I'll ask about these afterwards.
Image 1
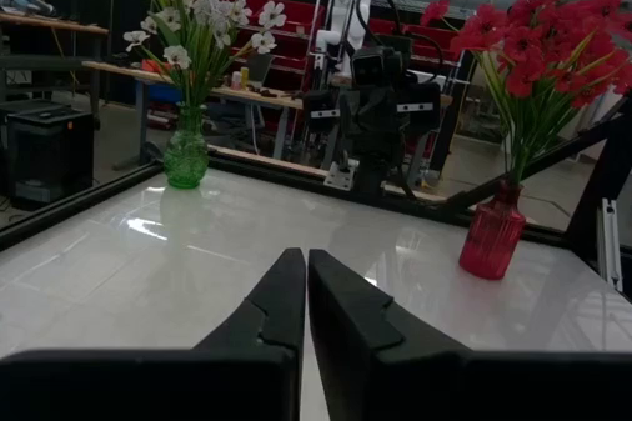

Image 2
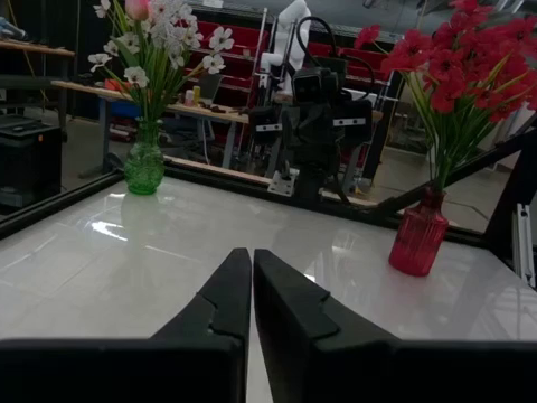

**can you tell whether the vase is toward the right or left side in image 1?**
right

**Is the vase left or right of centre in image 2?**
right

